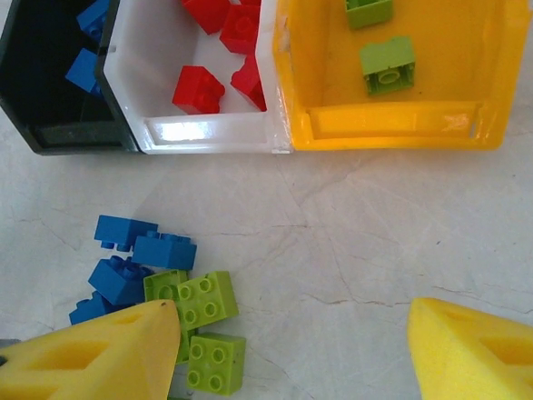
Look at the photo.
### When a scanner sweeps this picture from top to bottom, does it reach the lime-green lego @ x=216, y=355 earlier than the green brick @ x=388, y=63?
No

### Hand placement for shoving the lime-green lego @ x=216, y=355 toward the gripper: left or right side of it, from the camera's view?
Left

### Viewed in portrait after an anticlockwise quarter-turn, does the green brick @ x=388, y=63 lie toward the bottom or top?
Top

### After img = np.fliplr(img), which side of the lime-green lego @ x=216, y=355 is the green brick @ x=388, y=63 on, right or left?
Left

